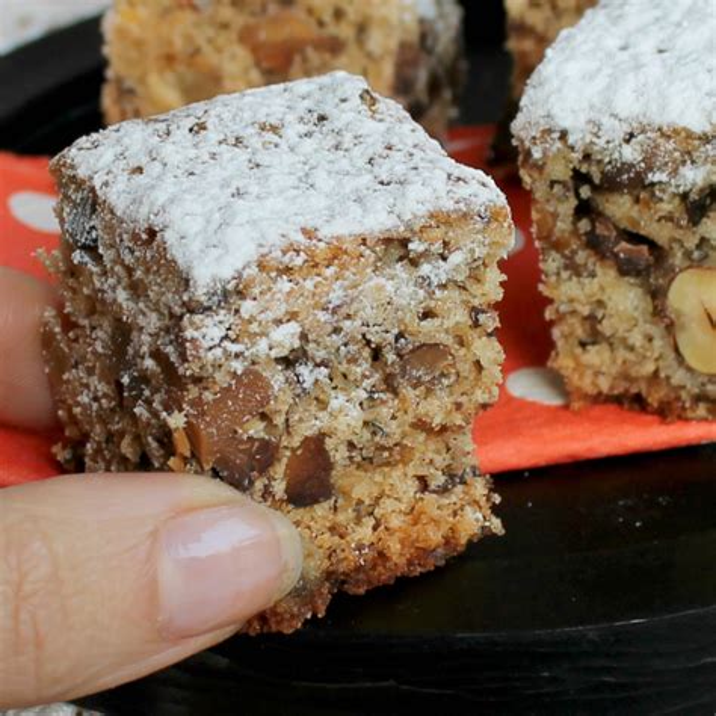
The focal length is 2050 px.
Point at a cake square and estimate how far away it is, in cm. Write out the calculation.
Position in the image: (286, 322)
Edge pixels: (145, 123), (453, 553)
Size in the image = √((453 - 145)² + (553 - 123)²) = 529 px
Physical size ≈ 5.0 cm
Depth = focal length · physical size / size in the image = 2050 · 5.0 / 529 = 19.4 cm
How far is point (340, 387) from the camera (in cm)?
19.2
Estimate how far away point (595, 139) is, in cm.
21.0
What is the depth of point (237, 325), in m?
0.18
